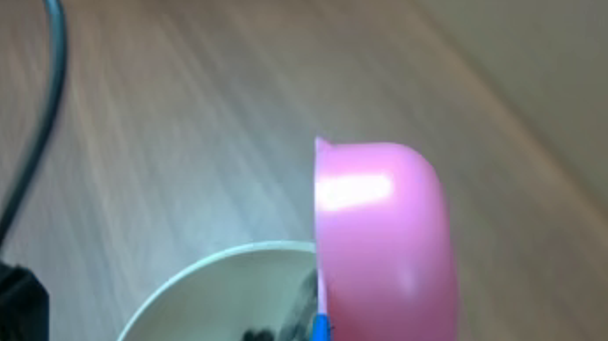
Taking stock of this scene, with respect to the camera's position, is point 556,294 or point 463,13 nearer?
point 556,294

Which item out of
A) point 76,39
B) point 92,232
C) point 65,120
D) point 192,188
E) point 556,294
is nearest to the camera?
point 556,294

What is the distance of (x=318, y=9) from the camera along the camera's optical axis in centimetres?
64.2

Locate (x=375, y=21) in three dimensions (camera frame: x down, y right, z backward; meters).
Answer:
(-0.160, 0.079, -0.631)

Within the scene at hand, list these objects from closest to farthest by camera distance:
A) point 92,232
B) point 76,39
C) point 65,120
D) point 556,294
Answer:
1. point 556,294
2. point 92,232
3. point 65,120
4. point 76,39

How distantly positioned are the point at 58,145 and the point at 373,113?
0.279 m

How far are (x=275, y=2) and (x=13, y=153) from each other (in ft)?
1.036

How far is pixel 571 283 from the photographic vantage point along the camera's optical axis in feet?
1.375

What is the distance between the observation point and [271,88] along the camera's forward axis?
0.555 meters

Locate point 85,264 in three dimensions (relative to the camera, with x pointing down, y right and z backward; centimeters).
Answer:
(7.0, -16.0, -42.3)

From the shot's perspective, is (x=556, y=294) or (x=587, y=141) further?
(x=587, y=141)

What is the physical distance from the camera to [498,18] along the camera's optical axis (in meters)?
0.534

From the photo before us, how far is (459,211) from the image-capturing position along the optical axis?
0.463 m

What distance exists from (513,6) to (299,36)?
21.6cm

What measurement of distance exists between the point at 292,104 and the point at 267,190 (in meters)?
0.105

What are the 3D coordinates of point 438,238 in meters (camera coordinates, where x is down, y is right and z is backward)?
(0.016, 0.033, -0.136)

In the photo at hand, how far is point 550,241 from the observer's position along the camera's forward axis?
17.51 inches

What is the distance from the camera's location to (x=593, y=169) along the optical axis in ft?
1.535

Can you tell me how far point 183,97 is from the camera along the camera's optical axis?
544mm

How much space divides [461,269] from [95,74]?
1.256 feet

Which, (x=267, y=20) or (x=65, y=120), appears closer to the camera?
(x=65, y=120)

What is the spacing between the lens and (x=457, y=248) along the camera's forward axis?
43.9 centimetres

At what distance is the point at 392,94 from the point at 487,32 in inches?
4.26
